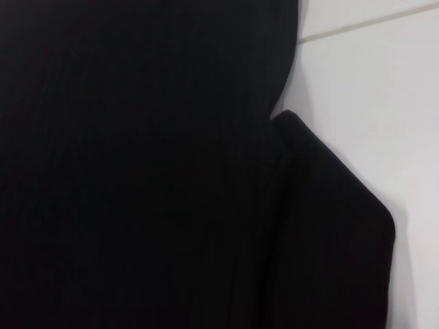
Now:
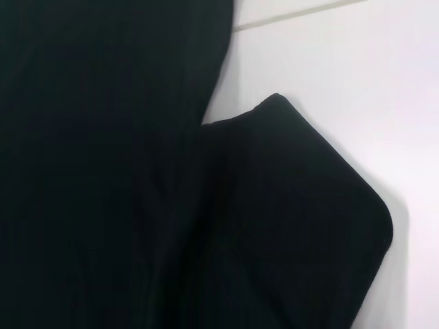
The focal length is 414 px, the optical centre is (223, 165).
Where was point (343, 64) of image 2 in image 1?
[416, 73]
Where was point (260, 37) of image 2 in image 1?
[326, 46]
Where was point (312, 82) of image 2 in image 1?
[384, 93]
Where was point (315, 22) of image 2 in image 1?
[384, 30]
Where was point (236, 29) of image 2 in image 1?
[302, 38]
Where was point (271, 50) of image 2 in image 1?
[339, 59]
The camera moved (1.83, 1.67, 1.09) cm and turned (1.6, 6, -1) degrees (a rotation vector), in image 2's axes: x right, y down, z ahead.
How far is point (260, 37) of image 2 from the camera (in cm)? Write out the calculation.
Match in image 1: (326, 46)
Lens distortion: small
With the camera's turn undone = (326, 46) rotated by (-1.6, -6, 1) degrees = (282, 62)
Shift in y = 62 - 37 = 25 px
Pixels from centre = 62 - 165 = -103 px
Depth = (focal length · move down - pixels from centre · move ahead) / shift = (414 · 1.67 - (-103) · 1.09) / 25 = (691.38 - (-112.27)) / 25 = 803.65 / 25 = 32.1 cm
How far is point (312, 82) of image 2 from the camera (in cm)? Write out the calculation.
Match in image 1: (384, 93)
Lens distortion: small
With the camera's turn undone = (384, 93) rotated by (-1.6, -6, 1) degrees = (336, 109)
Shift in y = 109 - 82 = 27 px
Pixels from centre = 109 - 165 = -56 px
Depth = (focal length · move down - pixels from centre · move ahead) / shift = (414 · 1.67 - (-56) · 1.09) / 27 = (691.38 - (-61.04)) / 27 = 752.42 / 27 = 27.9 cm
